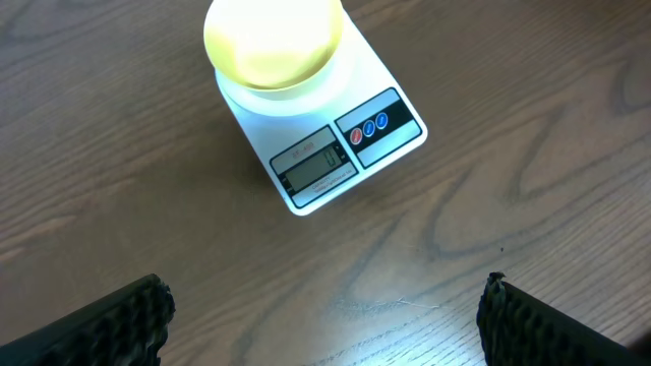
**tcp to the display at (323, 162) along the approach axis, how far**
~0.220 m

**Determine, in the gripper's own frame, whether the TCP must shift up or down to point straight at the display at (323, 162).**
Down

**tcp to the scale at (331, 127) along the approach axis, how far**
~0.237 m

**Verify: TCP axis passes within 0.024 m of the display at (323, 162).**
No

